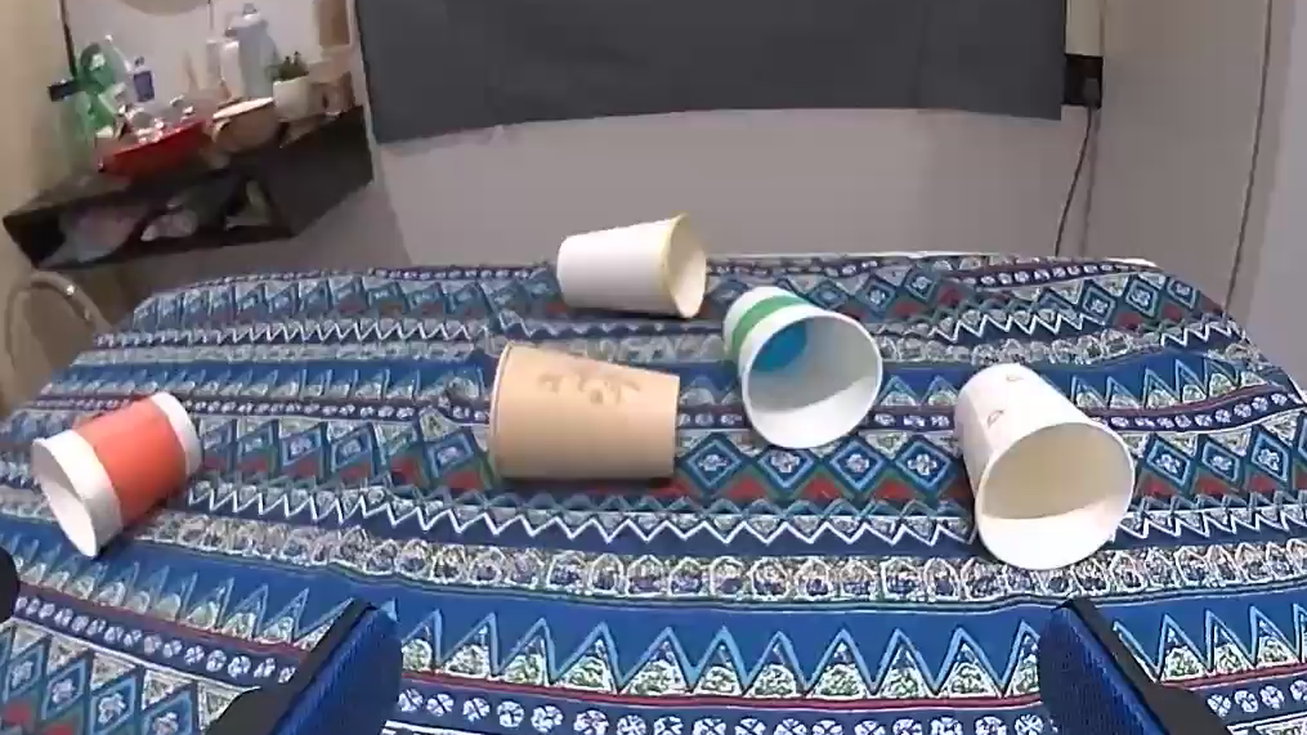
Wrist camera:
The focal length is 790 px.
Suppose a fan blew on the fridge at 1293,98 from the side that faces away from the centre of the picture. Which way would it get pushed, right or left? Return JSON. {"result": "left"}
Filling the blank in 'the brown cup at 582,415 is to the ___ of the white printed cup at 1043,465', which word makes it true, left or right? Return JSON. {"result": "left"}
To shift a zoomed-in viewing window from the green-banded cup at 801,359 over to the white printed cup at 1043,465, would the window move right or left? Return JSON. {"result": "right"}
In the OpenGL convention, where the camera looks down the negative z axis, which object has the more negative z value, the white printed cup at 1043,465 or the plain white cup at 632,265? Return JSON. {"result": "the plain white cup"}
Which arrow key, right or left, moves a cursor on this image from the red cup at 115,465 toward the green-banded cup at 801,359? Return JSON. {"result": "right"}
